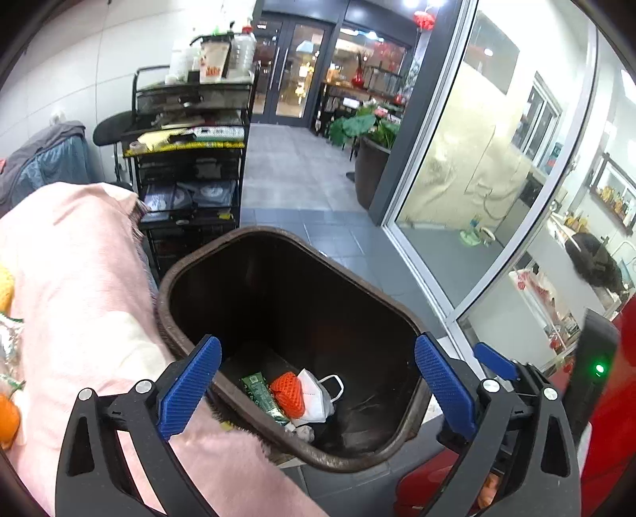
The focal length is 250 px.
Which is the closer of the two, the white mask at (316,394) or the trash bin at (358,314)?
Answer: the trash bin
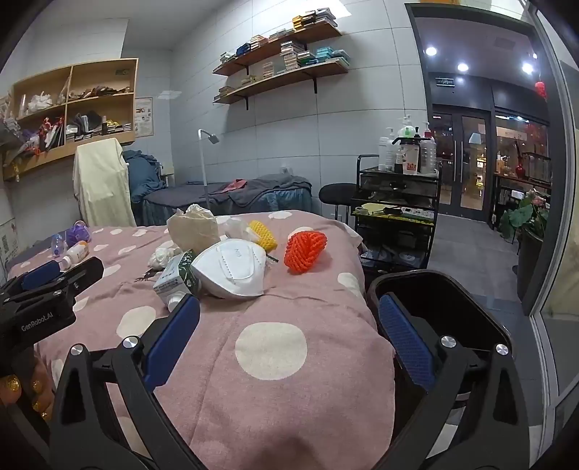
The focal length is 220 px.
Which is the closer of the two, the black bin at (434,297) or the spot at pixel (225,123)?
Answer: the black bin at (434,297)
